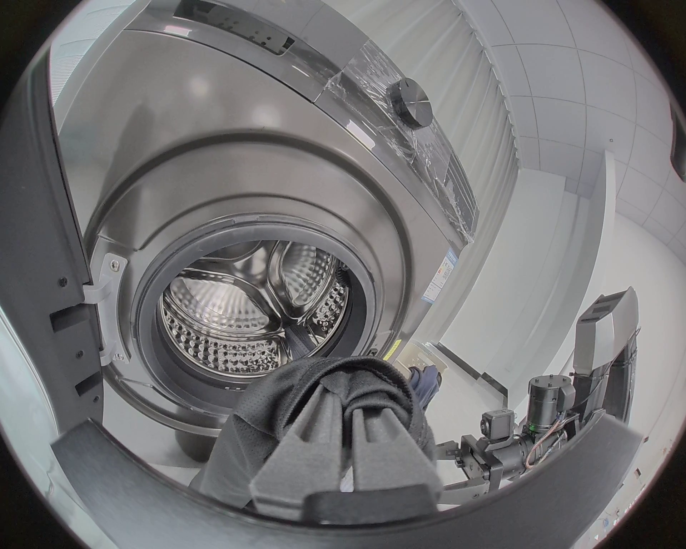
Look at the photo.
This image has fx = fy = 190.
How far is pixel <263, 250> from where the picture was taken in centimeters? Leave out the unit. 42.3
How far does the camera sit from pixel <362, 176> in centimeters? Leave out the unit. 17.6
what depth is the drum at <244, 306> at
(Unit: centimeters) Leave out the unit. 47.4
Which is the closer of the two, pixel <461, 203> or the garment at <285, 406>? garment at <285, 406>
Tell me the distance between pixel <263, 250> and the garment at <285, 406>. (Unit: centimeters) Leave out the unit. 40.5
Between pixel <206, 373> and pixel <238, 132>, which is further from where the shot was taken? pixel <206, 373>
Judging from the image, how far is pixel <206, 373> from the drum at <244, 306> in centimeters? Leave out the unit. 24.7
